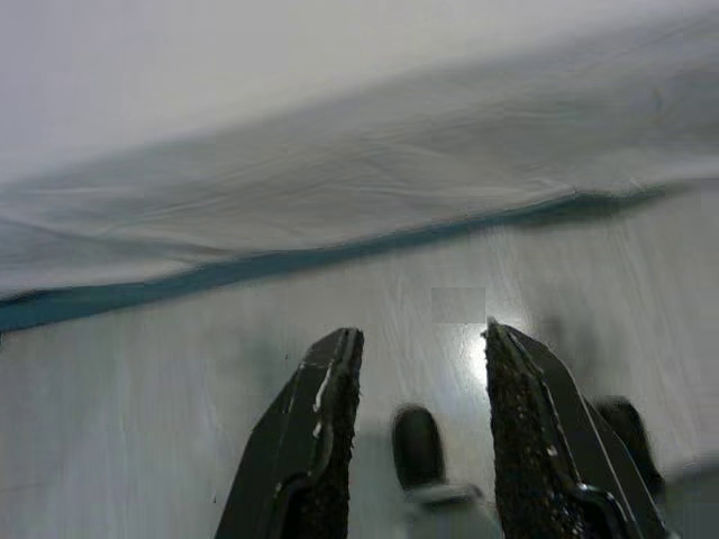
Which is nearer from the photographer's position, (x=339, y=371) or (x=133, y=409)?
(x=339, y=371)

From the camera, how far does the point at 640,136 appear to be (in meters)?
0.36

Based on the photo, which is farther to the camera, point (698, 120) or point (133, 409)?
point (133, 409)

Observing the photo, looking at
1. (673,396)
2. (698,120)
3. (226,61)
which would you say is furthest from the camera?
(673,396)

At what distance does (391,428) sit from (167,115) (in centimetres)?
48.9

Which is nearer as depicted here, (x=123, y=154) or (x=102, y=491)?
(x=123, y=154)

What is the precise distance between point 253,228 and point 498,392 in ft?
1.05

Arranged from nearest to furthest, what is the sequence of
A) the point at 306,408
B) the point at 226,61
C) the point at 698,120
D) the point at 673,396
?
the point at 306,408 → the point at 226,61 → the point at 698,120 → the point at 673,396

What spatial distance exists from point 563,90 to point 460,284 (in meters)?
0.39

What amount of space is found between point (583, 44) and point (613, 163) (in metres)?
0.16

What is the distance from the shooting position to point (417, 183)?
14.25 inches

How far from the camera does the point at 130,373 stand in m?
0.69

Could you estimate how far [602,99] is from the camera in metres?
0.30

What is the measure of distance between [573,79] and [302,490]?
298 mm

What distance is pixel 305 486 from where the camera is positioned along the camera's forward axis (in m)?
0.07

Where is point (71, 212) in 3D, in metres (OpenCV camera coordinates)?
(-0.214, -0.043, 0.336)

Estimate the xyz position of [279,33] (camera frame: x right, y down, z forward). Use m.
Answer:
(-0.049, -0.139, 0.266)

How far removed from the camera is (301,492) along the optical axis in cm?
6.8

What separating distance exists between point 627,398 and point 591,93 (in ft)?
1.50

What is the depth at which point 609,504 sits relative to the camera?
0.209 feet

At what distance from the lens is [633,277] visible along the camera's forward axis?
2.093 ft

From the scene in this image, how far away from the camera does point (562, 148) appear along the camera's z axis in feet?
1.15

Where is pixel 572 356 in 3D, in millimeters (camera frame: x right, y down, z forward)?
(281, 115, 621)
